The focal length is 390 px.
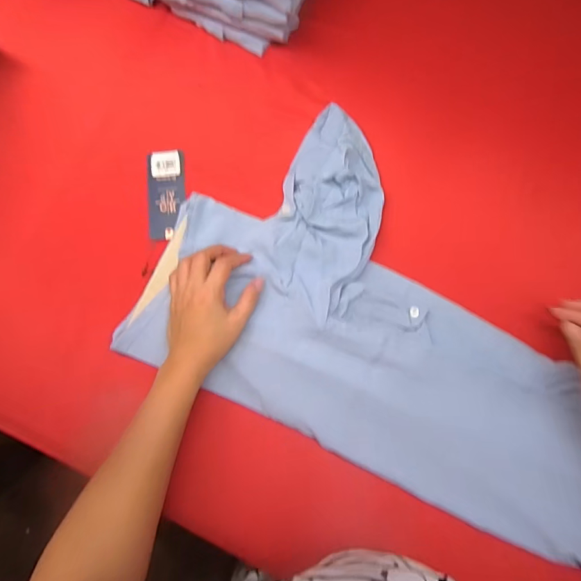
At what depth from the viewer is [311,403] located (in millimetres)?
418

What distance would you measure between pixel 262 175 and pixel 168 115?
0.536 ft

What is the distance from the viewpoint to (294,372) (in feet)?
1.40

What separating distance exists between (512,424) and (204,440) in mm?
317

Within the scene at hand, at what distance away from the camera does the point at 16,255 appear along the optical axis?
51.1cm

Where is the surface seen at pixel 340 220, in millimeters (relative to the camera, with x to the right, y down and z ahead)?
(63, -83, 445)

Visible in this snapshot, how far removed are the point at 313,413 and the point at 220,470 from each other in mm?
109

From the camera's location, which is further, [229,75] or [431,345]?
[229,75]

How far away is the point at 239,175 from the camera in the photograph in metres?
0.50

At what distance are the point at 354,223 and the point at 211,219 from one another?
177 mm

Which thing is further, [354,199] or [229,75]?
[229,75]

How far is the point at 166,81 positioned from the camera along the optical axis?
547 mm

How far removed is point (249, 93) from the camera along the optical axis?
0.53 meters

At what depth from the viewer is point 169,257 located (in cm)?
48.2

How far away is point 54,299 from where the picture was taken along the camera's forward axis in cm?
49.9

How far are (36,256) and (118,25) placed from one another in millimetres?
354

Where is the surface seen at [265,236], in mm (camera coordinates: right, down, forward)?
(-26, -67, 467)

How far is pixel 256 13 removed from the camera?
478mm

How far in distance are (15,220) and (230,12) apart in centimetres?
38.3

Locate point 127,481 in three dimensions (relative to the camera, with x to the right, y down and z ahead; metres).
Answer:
(-0.128, 0.154, 0.341)

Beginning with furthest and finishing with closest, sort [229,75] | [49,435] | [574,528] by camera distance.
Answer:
[229,75] > [49,435] > [574,528]

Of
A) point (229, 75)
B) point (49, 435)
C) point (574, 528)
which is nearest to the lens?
point (574, 528)
